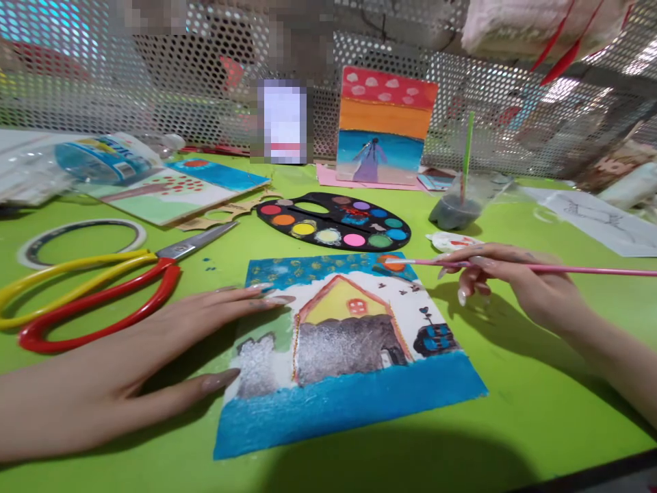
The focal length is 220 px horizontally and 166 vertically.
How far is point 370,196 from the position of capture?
377mm

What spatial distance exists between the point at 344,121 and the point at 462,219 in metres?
0.302

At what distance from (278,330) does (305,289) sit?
0.167 ft

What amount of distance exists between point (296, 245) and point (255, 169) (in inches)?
10.67

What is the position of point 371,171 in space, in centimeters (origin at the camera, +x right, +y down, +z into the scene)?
(8.6, -19.6, 41.7)

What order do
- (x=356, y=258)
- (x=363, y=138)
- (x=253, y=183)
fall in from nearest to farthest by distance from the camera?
1. (x=356, y=258)
2. (x=253, y=183)
3. (x=363, y=138)

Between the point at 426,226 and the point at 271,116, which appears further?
the point at 271,116

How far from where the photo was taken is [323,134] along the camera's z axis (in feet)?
1.457

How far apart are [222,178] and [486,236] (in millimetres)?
440

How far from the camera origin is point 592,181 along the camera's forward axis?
51.6 cm

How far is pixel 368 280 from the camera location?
22.7 cm

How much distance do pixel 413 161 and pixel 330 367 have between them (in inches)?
18.07

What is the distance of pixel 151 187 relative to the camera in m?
0.329

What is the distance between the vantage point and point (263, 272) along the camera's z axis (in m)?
0.227

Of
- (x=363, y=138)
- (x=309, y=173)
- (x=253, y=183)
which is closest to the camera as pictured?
(x=253, y=183)

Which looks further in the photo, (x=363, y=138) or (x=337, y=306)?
(x=363, y=138)

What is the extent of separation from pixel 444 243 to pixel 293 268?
0.198 metres

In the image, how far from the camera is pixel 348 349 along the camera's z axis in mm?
171

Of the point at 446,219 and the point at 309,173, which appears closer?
the point at 446,219

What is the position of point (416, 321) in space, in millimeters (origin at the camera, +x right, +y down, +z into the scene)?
(81, 92, 192)

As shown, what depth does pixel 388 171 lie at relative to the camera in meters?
0.420

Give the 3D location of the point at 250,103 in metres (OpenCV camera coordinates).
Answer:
(-0.142, -0.353, 0.414)

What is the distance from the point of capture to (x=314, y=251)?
256 millimetres
